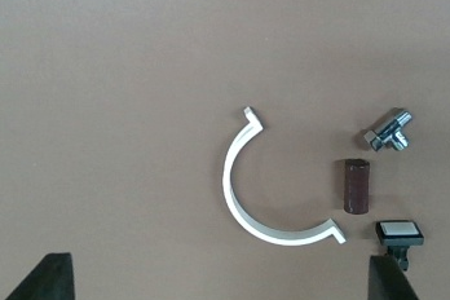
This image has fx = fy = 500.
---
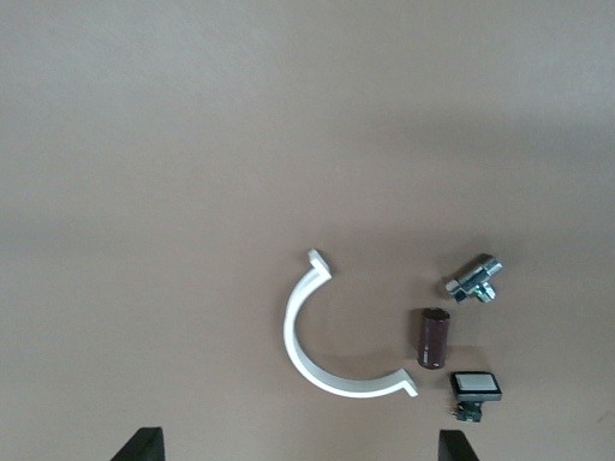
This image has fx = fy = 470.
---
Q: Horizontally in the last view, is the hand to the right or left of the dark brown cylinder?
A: Left
